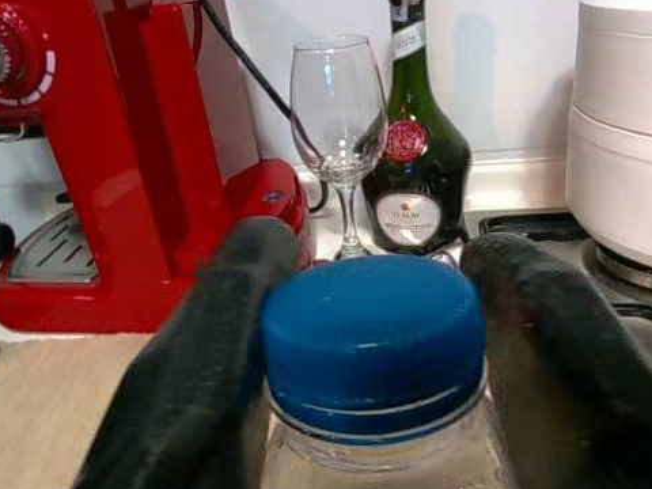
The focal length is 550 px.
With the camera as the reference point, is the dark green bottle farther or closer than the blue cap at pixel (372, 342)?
Farther.
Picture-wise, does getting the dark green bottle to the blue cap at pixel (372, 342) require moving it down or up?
Down.
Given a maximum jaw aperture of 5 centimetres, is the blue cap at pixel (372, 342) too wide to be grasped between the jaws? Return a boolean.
False
